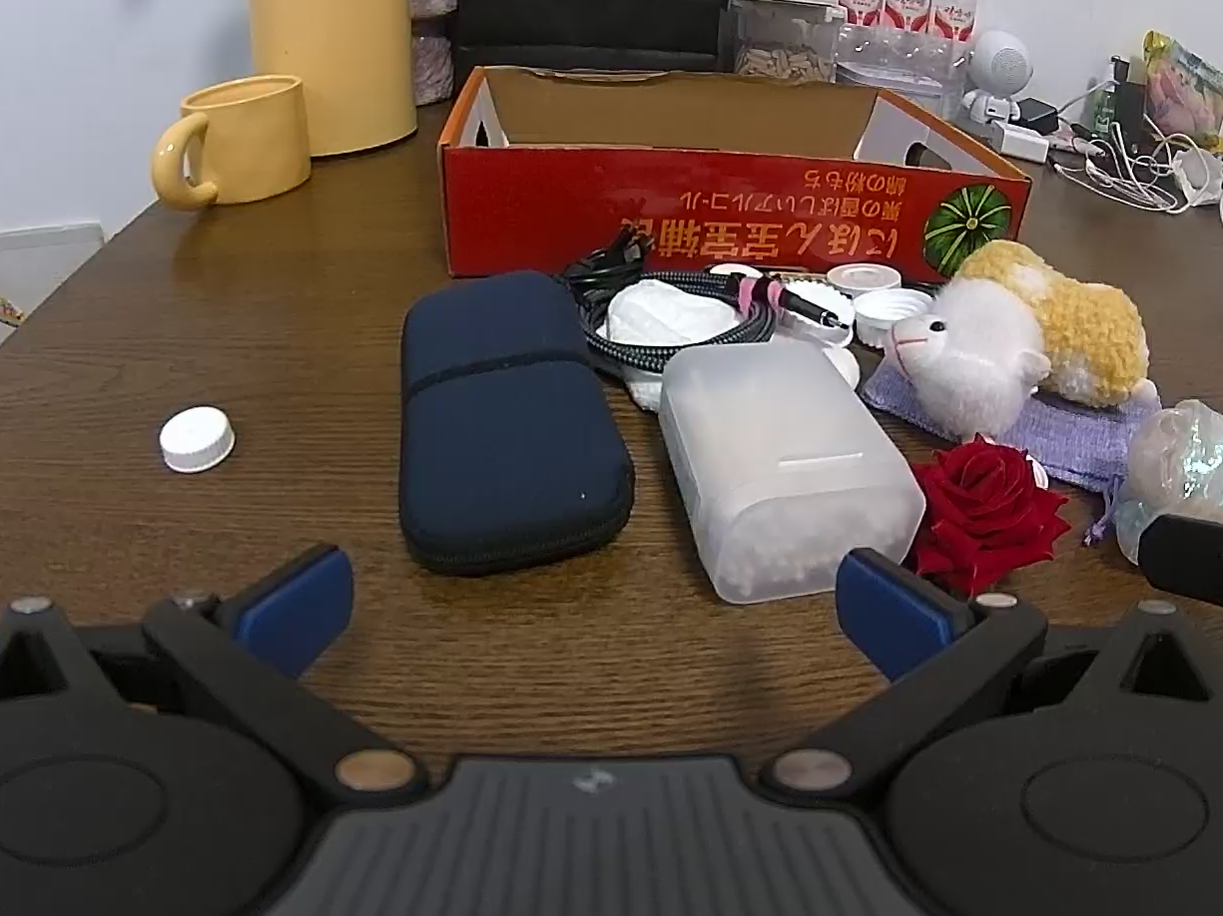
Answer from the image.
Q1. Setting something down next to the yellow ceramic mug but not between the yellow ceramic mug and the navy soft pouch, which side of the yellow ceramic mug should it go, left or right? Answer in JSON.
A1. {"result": "left"}

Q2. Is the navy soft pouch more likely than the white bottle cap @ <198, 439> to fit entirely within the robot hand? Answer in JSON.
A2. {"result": "no"}

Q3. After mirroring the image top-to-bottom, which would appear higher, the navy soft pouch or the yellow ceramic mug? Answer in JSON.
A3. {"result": "the navy soft pouch"}

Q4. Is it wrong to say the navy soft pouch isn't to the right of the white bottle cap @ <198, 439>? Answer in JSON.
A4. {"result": "yes"}

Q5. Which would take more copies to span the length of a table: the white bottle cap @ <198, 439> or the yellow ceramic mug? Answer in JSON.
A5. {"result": "the white bottle cap"}

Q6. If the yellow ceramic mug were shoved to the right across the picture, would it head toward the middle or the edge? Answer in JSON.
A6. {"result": "the middle"}

